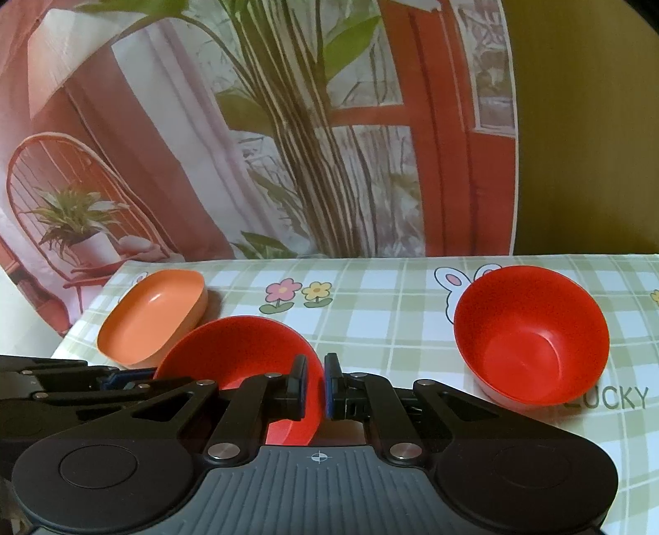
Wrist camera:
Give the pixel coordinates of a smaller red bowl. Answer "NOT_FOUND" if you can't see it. (532, 334)
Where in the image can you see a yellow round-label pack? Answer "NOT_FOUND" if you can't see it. NOT_FOUND
